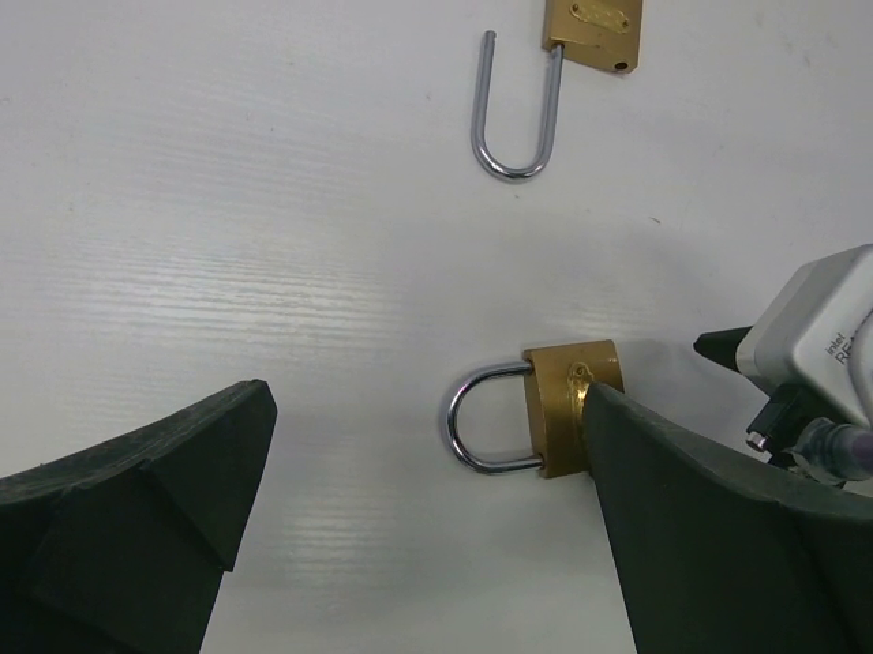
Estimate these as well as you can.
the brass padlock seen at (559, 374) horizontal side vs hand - Right.
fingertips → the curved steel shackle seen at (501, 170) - 171 millimeters.
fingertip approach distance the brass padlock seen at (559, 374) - 74 millimeters.
